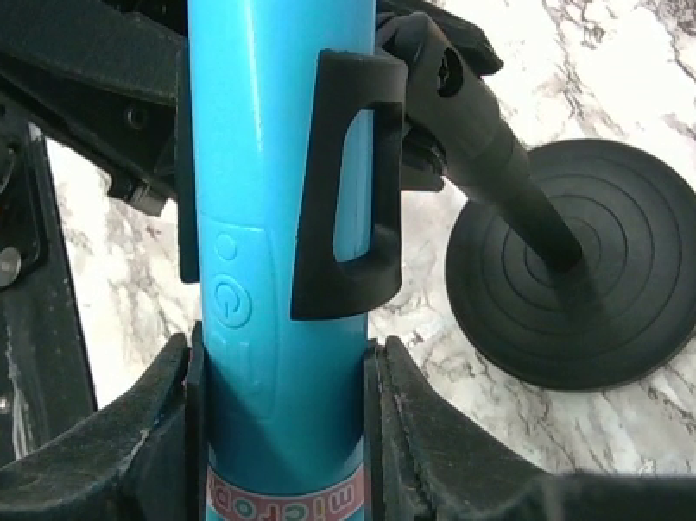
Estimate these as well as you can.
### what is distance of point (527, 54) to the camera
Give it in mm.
342

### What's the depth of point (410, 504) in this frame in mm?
75

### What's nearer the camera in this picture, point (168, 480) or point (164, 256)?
point (168, 480)

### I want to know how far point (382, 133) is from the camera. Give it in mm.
122

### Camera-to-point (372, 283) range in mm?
125

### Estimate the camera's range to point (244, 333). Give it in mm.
121

